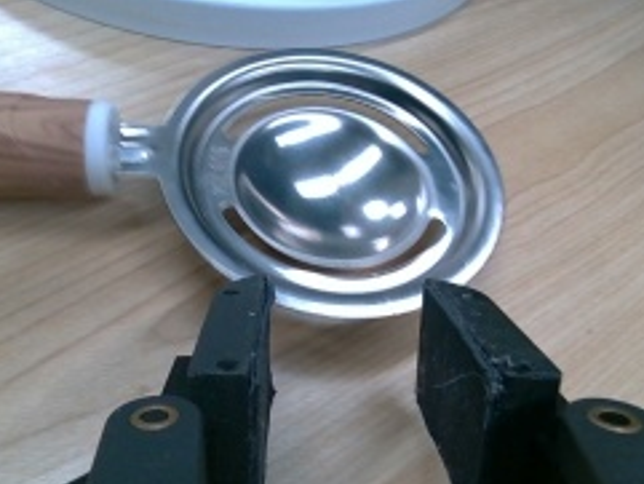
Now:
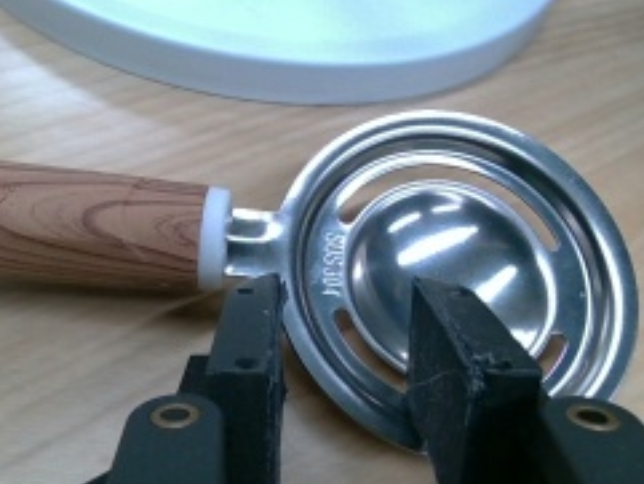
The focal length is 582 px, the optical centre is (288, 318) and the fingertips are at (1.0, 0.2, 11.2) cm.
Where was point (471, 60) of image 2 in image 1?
[428, 3]
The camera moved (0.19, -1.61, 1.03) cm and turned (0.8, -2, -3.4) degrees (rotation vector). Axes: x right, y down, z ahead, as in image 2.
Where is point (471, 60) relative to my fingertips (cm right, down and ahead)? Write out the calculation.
In image 1: (428, 3)
Lens distortion: small
Without the rotation = (428, 3) rotated by (-0.8, 2, 3.4) degrees = (467, 20)
Disparity in y = 20 - 60 = -40 px
Pixels from centre = 20 - 318 = -298 px
Depth = (focal length · move down - pixels from centre · move ahead) / disparity = (582 · (-1.61) - (-298) · 1.03) / (-40) = (-937.02 - (-306.94)) / (-40) = -630.08 / (-40) = 15.8 cm
Right of the camera = (x - centre x) · depth / focal length = (471 - 288) · 15.8 / 582 = 5.0 cm
Down from the camera = (y - centre y) · depth / focal length = (60 - 318) · 15.8 / 582 = -7.0 cm
Offset = (right, down, depth) - fingertips = (5.0, -7.0, 15.8) - (1.0, 0.2, 11.2) = (4.0, -7.2, 4.6) cm
Would closing now pinch that exact spot? no
